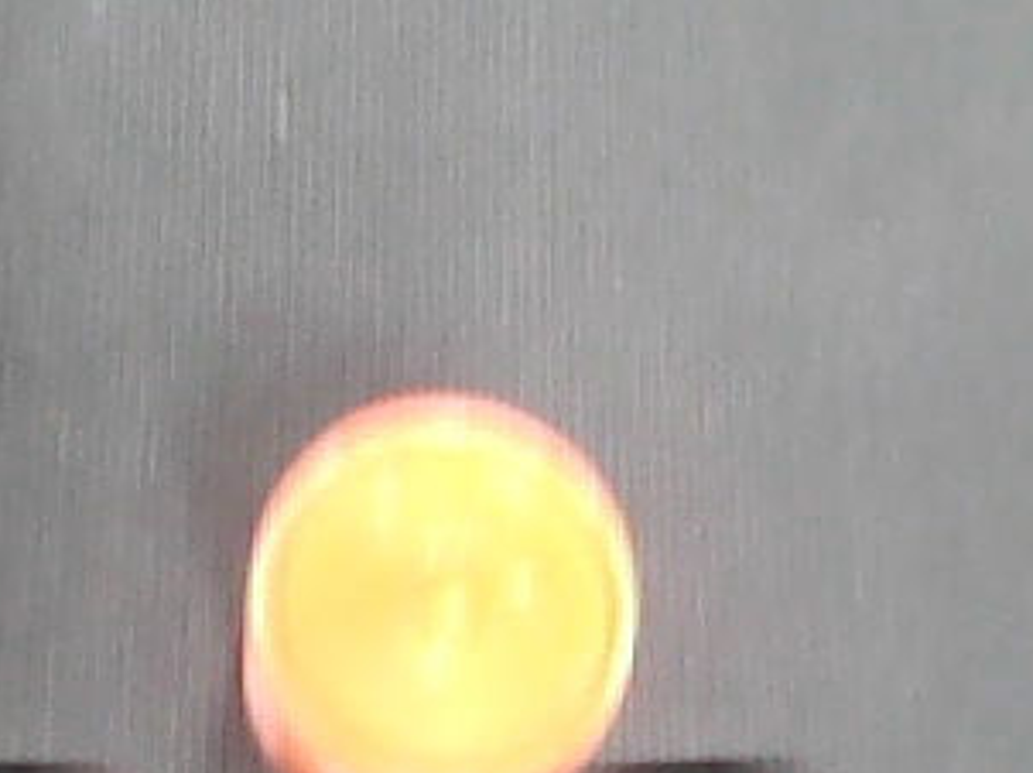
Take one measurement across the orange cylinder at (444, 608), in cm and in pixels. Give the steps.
Real size ≈ 4.5 cm
Endpoints: (244, 608), (637, 608)
Size in the image = 637 - 244 = 393 px
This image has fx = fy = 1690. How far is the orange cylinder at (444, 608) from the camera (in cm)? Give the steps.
Depth = focal length × real size / size in the image = 1690 × 4.5 / 393 = 19.4 cm
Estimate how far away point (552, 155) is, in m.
0.284
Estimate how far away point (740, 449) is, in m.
0.274
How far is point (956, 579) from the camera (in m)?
0.270
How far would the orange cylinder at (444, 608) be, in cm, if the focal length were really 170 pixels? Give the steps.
Depth = focal length × real size / size in the image = 170 × 4.5 / 393 = 1.9 cm
